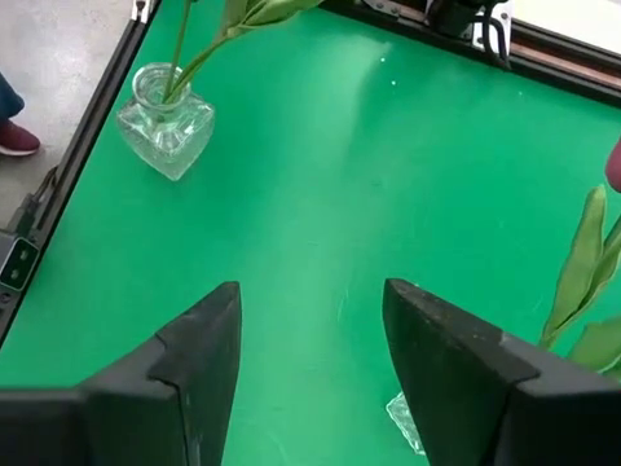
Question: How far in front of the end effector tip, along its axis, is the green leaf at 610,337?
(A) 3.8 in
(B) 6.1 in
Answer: A

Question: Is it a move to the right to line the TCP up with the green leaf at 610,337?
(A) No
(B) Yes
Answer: B

